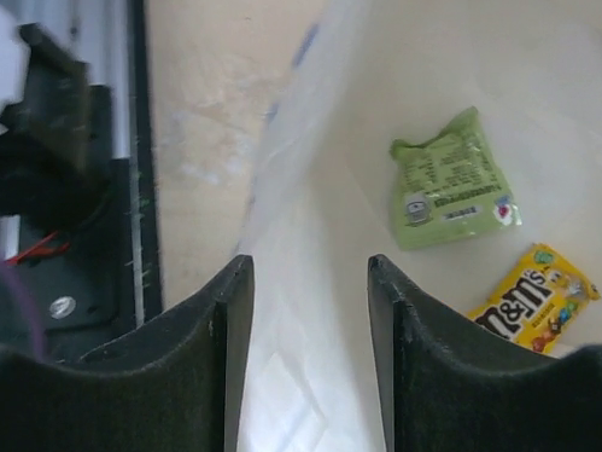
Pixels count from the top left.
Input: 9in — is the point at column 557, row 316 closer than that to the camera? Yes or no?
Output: no
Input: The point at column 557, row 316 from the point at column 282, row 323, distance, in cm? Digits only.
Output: 20
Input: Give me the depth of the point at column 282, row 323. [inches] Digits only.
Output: 14
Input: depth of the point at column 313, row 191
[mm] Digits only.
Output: 385
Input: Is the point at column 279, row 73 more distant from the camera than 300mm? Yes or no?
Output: yes
